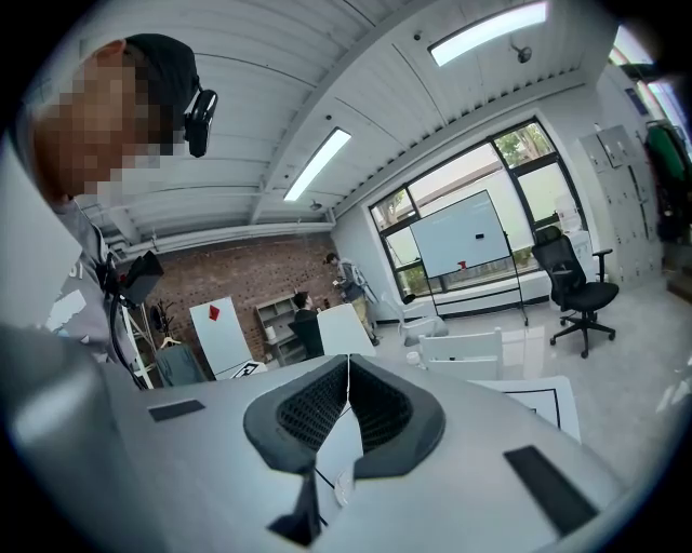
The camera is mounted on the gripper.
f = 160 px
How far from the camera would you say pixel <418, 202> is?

2.69 m

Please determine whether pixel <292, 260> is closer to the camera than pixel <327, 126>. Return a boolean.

False

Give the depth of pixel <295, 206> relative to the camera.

2.93 m

